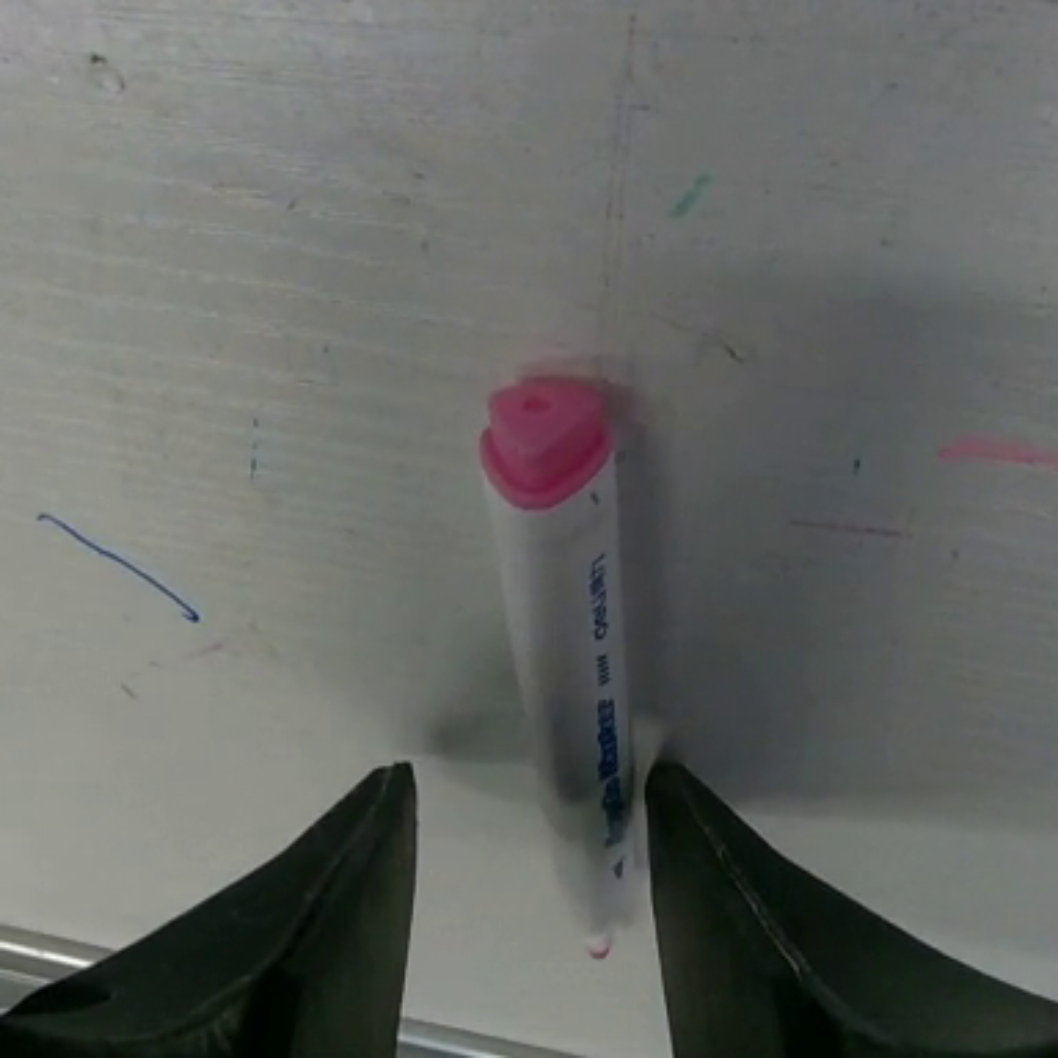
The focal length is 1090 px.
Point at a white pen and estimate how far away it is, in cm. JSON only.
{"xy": [546, 444], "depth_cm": 10.2}
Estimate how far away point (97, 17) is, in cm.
9.0
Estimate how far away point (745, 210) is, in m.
0.09
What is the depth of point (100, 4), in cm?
8.9
